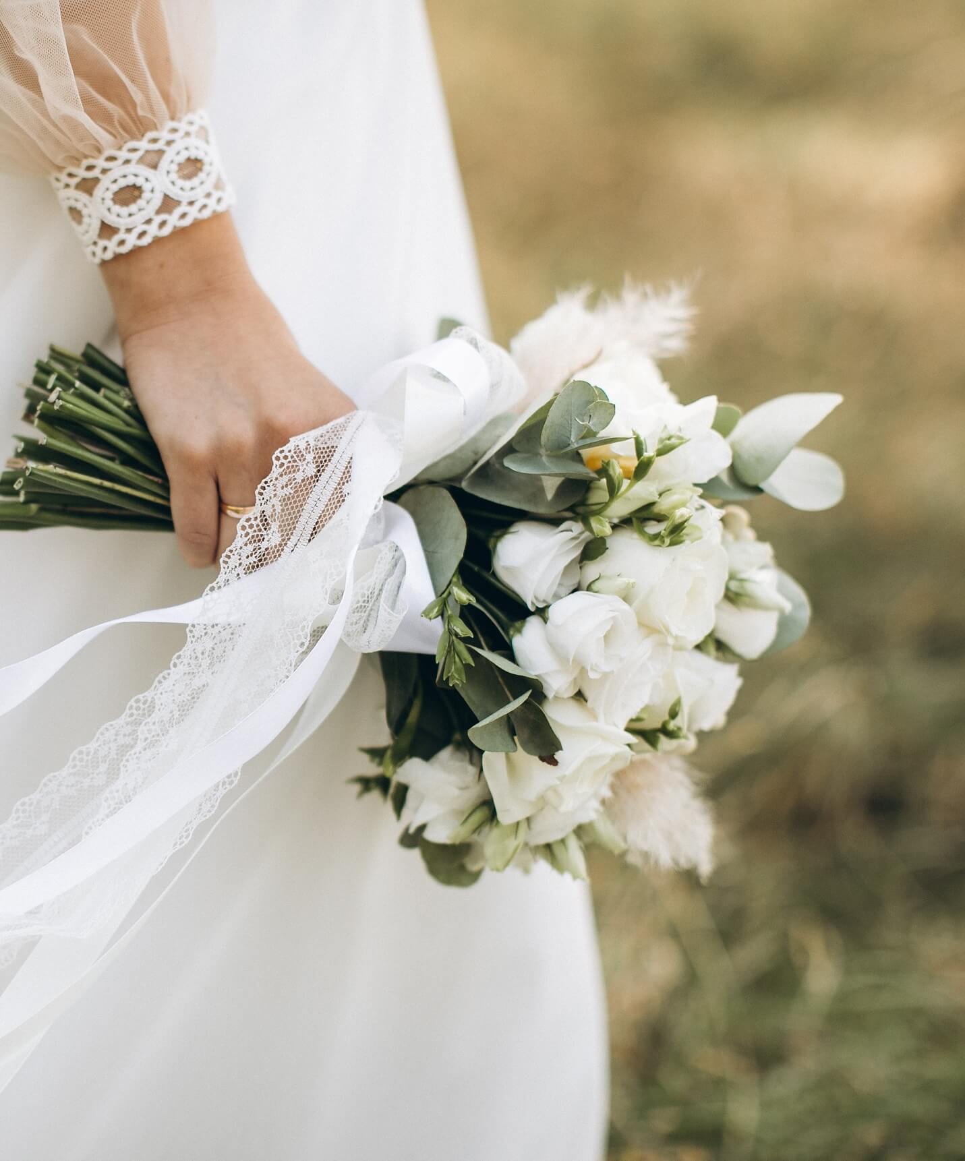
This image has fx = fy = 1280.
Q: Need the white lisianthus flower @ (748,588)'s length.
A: I'd guess 3 inches.
